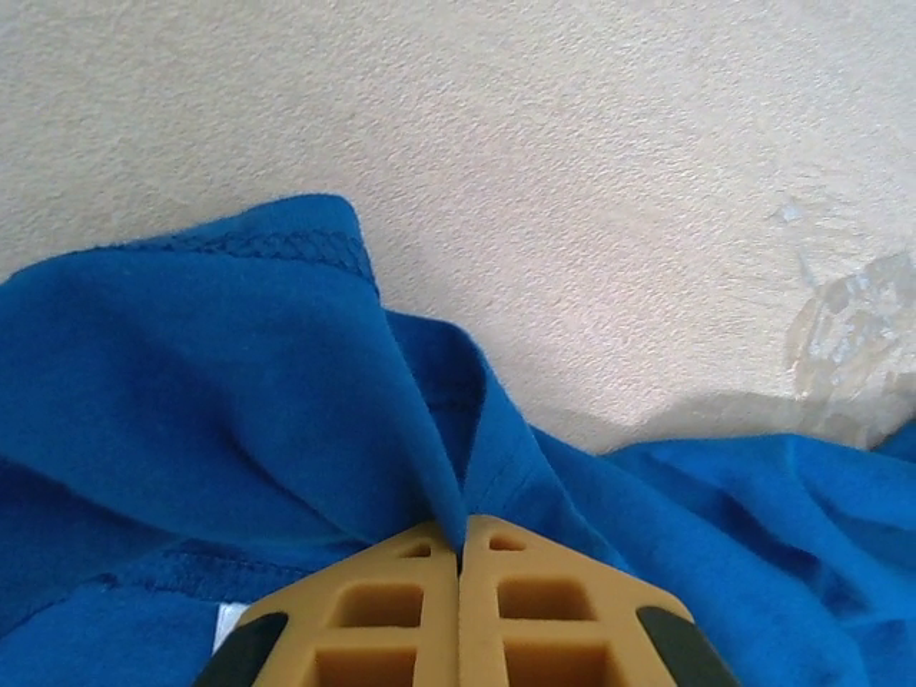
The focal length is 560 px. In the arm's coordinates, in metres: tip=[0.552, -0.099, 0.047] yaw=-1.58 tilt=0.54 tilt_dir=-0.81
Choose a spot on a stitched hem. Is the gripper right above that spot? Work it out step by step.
Stitched hem: at (244, 244)
Going straight down, the gripper lands at: (414, 498)
Offset right in the picture ~ -0.032 m
Offset up in the picture ~ 0.050 m
Picture right, in the arm's axes = (cos(yaw), sin(yaw)) = (cos(-1.58), sin(-1.58)) = (-0.009, -1.000)
Picture up, in the arm's axes = (-sin(yaw), cos(yaw)) = (1.000, -0.009)
Move = offset right * picture right + offset up * picture up = -0.032 * (-0.009, -1.000) + 0.050 * (1.000, -0.009) = (0.050, 0.032) m
New position = tip + move = (0.552, -0.099) + (0.050, 0.032) = (0.602, -0.067) m
Length of the move = sqrt(0.050**2 + 0.032**2) = 0.059 m
Lined up (within 0.02 m)? 0.059 >= 0.02, so no
